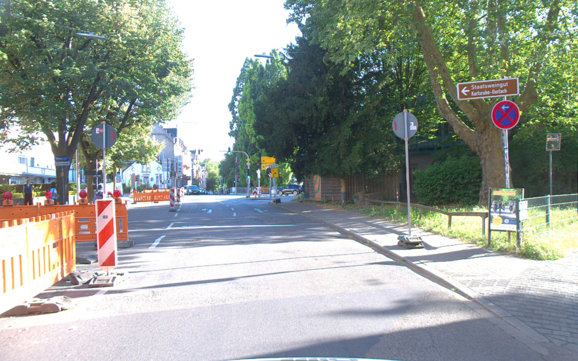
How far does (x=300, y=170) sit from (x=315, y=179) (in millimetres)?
5044

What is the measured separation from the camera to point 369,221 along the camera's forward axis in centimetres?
1724

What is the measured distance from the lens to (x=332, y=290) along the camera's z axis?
672cm

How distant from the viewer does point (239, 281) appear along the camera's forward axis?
7.60 meters

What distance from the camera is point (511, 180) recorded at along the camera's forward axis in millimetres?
24516

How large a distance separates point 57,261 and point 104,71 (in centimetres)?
2343

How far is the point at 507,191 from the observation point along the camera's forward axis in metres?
21.1

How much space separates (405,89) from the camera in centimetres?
3220

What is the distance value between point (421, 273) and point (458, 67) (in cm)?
2267

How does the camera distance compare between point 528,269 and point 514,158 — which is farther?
point 514,158

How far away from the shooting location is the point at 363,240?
12.8 m

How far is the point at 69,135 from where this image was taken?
30436 mm

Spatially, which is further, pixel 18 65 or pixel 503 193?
pixel 18 65

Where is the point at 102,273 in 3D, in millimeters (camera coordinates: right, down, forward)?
(-3149, 1507, 8012)

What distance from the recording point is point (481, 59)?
55.6ft

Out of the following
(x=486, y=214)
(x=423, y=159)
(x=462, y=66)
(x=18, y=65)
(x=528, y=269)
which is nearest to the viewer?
(x=528, y=269)

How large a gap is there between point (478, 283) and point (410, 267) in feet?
5.41

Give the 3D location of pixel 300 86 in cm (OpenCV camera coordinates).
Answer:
(40, -511, 2852)

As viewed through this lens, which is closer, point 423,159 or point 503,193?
point 503,193

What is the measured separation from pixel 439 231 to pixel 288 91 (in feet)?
62.2

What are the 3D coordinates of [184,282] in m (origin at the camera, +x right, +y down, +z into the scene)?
(-1.68, 1.53, 7.46)

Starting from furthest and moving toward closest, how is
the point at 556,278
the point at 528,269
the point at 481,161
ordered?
the point at 481,161, the point at 528,269, the point at 556,278

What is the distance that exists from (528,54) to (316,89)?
13612 mm
